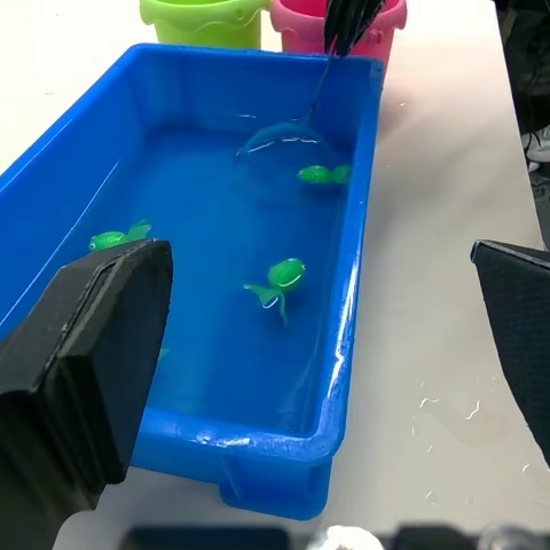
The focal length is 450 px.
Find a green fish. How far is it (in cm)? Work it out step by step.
Location: (285, 275)
Opposite edges: (264, 307), (304, 267)
Size in pixels = sqrt((304 - 264)^2 + (307 - 267)^2) = 57 px
True size ≈ 3.2 cm
Depth = focal length * true size / size in pixels = 450 * 3.2 / 57 = 25.3 cm
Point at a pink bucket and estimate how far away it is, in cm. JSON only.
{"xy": [298, 20], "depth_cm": 33.4}
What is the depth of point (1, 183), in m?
0.234
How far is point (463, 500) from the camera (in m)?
0.200
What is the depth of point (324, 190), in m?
0.322
